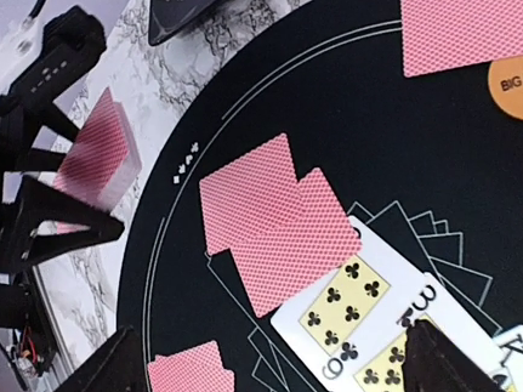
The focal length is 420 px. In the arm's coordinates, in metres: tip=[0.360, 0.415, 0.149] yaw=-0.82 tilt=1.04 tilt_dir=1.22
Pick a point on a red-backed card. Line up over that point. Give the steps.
Red-backed card: pixel (278, 262)
Spot straight below the gripper: (431, 322)
Error right in the picture ~ -0.097 m
Error up in the picture ~ 0.044 m
Picture right, in the arm's axes = (cos(yaw), sin(yaw)) = (cos(-0.82), sin(-0.82)) = (0.682, -0.731)
Picture up, in the arm's axes = (-sin(yaw), cos(yaw)) = (0.731, 0.682)
Move = error right * picture right + error up * picture up = -0.097 * (0.682, -0.731) + 0.044 * (0.731, 0.682) = (-0.034, 0.101) m
Target = tip + move = (0.360, 0.415) + (-0.034, 0.101) = (0.326, 0.516) m
Distance to move = sqrt((-0.034)**2 + 0.101**2) = 0.107 m
Lined up to begin with (within 0.02 m)? 0.107 >= 0.02, so no
